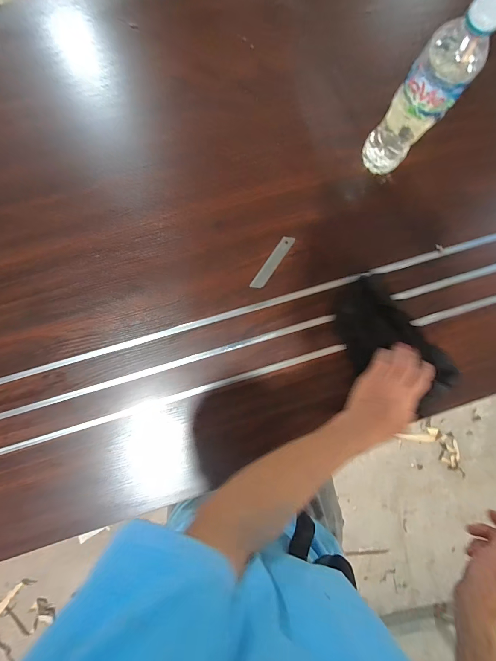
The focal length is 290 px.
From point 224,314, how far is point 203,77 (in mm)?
418

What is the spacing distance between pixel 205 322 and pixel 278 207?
22.2 centimetres

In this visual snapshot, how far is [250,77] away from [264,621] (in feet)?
2.36

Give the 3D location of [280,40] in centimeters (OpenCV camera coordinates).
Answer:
(5.5, -48.6, 49.2)

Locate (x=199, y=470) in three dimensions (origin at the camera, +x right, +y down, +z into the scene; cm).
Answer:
(-7.4, 21.4, 44.8)

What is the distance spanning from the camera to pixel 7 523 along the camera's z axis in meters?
0.43

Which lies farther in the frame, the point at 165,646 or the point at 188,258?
the point at 188,258

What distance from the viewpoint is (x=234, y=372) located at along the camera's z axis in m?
0.46

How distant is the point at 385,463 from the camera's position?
1362mm

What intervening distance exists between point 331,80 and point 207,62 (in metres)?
0.21

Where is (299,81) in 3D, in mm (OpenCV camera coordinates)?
(88, -425, 500)

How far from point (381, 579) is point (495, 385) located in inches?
52.91

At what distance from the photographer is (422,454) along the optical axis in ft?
4.48

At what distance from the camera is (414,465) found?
4.470 feet

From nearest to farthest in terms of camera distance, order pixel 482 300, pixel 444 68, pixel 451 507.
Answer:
pixel 444 68, pixel 482 300, pixel 451 507

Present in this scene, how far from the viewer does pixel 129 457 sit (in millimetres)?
442

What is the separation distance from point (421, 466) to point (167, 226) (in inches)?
60.01

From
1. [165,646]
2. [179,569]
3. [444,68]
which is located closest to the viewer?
[165,646]

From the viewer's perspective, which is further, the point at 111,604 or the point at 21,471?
the point at 21,471

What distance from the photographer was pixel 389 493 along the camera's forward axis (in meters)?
1.35

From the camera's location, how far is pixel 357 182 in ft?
1.64

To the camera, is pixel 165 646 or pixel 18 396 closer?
pixel 165 646

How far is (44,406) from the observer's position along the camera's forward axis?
43.2 cm
